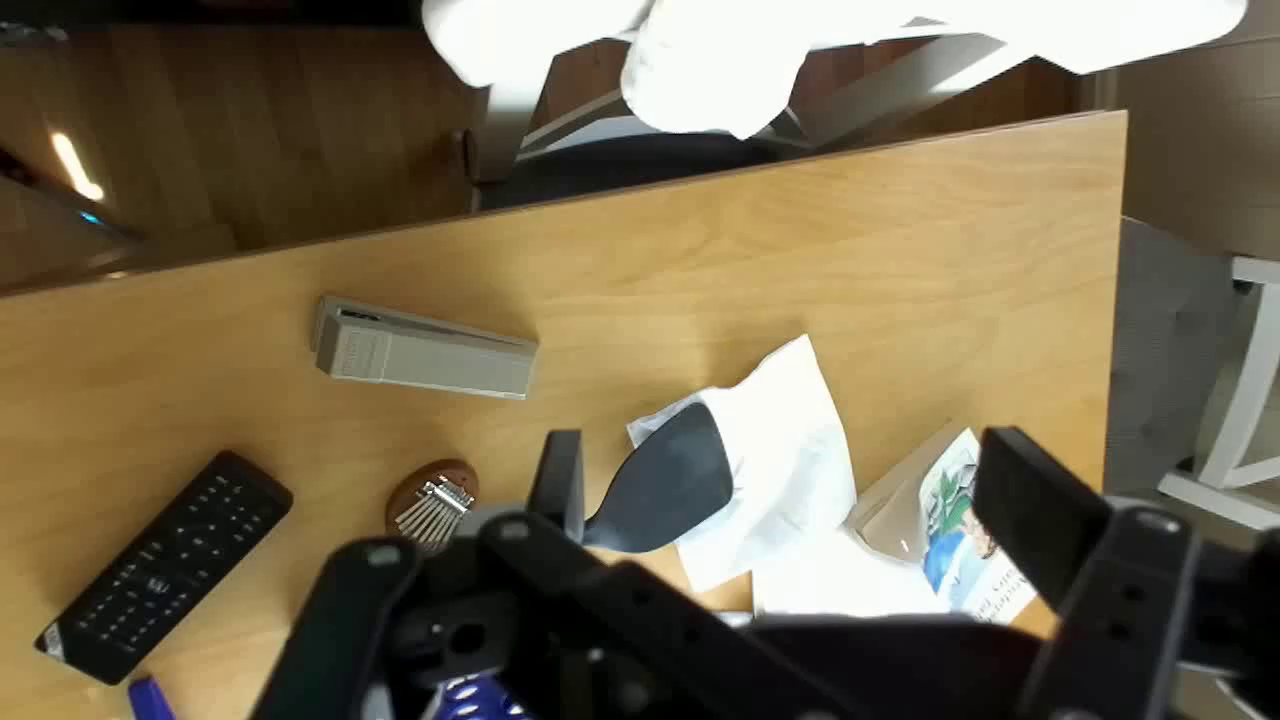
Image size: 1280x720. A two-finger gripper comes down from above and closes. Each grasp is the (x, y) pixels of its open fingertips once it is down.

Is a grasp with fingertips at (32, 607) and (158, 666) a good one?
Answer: No

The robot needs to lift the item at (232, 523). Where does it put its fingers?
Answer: [[119, 525], [226, 589]]

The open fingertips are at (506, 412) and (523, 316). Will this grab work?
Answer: No

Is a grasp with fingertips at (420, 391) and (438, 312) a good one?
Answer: Yes

